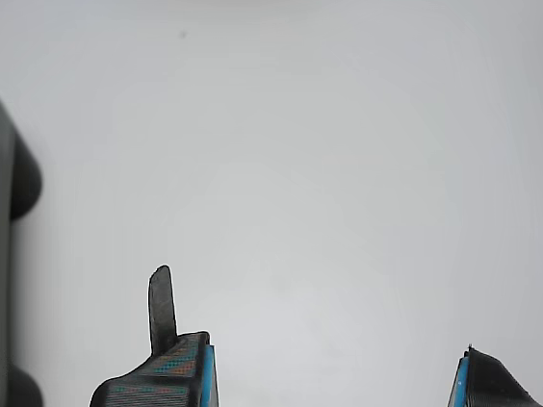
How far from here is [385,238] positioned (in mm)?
303

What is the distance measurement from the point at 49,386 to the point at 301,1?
0.253 metres

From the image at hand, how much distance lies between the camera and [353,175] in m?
0.319

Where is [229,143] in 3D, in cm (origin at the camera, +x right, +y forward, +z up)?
(-2.1, 32.9, 3.0)

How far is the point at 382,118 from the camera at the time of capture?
33.3cm

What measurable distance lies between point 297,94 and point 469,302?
0.138 meters

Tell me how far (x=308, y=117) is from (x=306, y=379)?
13.2cm

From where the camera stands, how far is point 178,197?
0.316 m

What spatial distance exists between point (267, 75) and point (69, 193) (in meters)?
0.120

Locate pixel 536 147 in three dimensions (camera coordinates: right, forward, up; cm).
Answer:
(14.0, 32.4, 3.1)

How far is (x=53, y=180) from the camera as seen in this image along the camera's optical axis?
0.323 meters

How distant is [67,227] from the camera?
12.21 inches

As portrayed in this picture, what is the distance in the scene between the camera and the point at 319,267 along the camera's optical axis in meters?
0.298

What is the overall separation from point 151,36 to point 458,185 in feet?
0.619

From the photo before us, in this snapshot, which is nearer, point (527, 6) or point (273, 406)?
point (273, 406)

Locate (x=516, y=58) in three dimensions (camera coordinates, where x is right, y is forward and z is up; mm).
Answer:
(142, 352, 86)

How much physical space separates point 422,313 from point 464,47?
0.161 m

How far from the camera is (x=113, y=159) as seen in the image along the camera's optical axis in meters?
0.327

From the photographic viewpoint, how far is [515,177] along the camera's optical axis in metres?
0.316
